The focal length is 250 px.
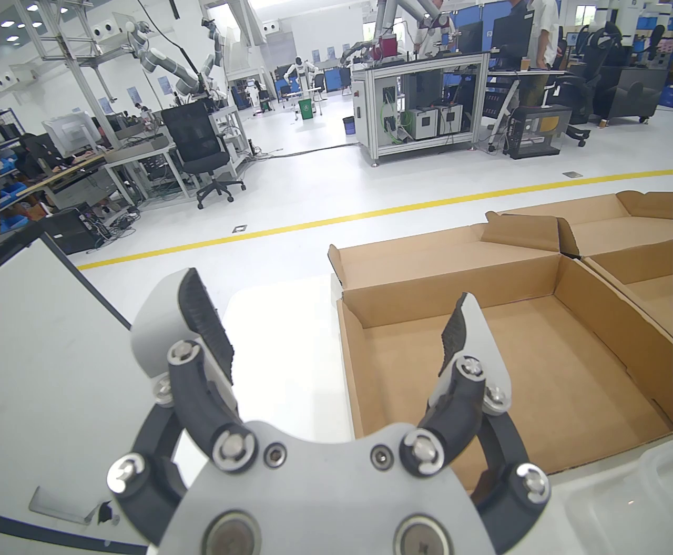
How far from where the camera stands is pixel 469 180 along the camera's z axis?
2.237m

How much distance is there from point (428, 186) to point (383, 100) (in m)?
1.101

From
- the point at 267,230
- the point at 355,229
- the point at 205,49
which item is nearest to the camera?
the point at 355,229

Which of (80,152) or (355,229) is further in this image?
(80,152)

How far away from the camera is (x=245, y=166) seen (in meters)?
3.705

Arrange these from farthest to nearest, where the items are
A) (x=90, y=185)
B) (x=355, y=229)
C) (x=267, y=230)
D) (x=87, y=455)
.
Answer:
(x=90, y=185)
(x=267, y=230)
(x=355, y=229)
(x=87, y=455)

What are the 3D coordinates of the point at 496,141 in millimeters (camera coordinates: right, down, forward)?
(1907, -1587, 2748)

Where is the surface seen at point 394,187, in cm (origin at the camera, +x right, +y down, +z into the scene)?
(62.7, -87.4, 235.3)

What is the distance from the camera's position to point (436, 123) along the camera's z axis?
2.708m

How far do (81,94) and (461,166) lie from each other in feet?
15.969

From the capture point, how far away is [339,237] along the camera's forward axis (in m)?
1.876

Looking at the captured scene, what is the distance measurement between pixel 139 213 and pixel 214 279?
7.116 feet

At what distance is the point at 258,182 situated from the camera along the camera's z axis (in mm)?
3103

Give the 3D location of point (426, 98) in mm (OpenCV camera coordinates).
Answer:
(1179, -2180, 2911)

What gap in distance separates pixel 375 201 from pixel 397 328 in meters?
2.034

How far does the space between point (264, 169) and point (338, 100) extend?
3604 mm

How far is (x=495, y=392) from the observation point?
79 mm

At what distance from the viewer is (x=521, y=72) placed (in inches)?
85.03

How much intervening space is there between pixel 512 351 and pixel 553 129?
129.35 inches

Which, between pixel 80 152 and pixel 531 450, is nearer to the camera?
pixel 531 450

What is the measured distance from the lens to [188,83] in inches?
108.46

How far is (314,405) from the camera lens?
12.32 inches

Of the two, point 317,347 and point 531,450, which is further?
point 317,347
